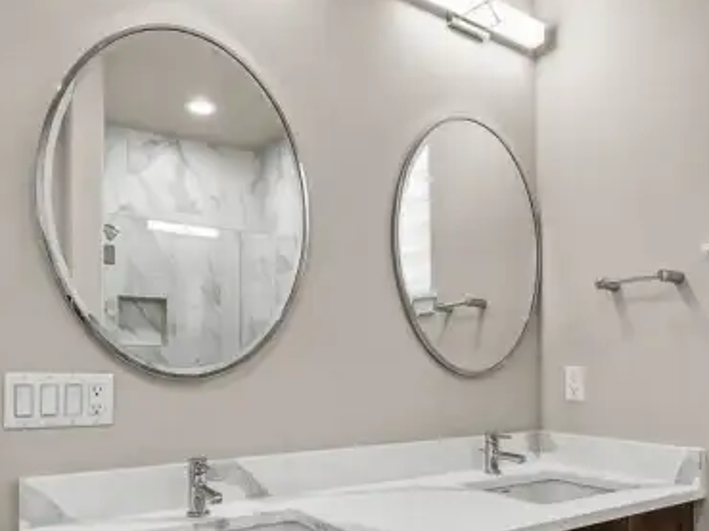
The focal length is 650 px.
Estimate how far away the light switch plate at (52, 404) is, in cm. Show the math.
Opposite edges: (3, 400), (114, 400)
True span ≈ 23.0 cm
Span in the image = 114 - 3 = 111 px
Depth = focal length * true span / span in the image = 650 * 23.0 / 111 = 134.7 cm
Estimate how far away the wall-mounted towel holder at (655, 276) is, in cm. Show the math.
Opposite edges: (594, 285), (685, 276)
True span ≈ 26.5 cm
Span in the image = sqrt((685 - 594)^2 + (285 - 276)^2) = 91 px
Depth = focal length * true span / span in the image = 650 * 26.5 / 91 = 189.3 cm
